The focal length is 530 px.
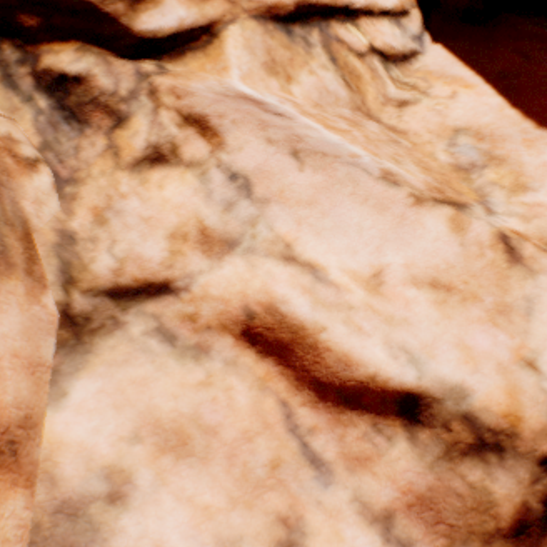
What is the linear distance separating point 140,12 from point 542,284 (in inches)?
217

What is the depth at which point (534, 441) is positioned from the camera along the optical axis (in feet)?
12.0

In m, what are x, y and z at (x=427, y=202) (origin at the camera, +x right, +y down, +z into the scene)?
(1.40, -0.64, 4.60)

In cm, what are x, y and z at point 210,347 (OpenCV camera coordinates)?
(-47, 58, 465)

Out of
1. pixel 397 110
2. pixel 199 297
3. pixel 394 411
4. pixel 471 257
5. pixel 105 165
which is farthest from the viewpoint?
pixel 397 110

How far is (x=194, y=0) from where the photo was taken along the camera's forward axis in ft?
21.4

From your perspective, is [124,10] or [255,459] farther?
[124,10]

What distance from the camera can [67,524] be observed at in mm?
3979

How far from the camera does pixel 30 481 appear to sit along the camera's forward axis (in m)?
4.13

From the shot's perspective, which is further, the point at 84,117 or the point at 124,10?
the point at 124,10

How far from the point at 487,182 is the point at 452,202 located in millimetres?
652

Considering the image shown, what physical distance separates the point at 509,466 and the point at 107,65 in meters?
5.56

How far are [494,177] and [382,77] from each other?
2.45m

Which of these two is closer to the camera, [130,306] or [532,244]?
[532,244]

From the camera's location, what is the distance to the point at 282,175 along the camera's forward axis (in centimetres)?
509

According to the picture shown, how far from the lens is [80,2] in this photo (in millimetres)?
6472

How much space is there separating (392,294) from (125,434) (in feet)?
7.40

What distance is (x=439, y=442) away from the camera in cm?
384

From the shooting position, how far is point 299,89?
21.0 ft

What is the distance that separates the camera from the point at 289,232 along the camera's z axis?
490 cm

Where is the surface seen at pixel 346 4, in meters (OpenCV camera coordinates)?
(1.01, -3.76, 7.01)

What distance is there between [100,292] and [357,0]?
17.0 feet

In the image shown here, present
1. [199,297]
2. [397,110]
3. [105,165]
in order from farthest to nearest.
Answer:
[397,110] → [105,165] → [199,297]
